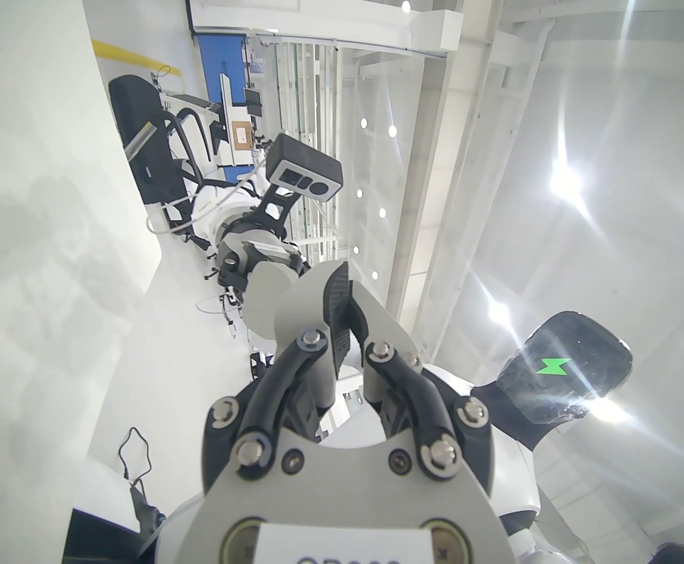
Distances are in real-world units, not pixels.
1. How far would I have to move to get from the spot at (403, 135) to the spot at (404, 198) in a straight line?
Roughly 1.38 meters.
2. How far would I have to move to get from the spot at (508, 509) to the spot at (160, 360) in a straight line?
Roughly 2.53 meters.
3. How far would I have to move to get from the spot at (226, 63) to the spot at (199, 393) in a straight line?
Roughly 5.69 meters.
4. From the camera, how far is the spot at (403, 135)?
That's 5.59 meters.
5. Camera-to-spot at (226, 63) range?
The spot at (226, 63) sits about 4.57 meters away.
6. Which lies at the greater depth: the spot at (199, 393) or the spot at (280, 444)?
The spot at (199, 393) is farther.
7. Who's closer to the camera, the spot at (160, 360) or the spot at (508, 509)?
It's the spot at (508, 509).
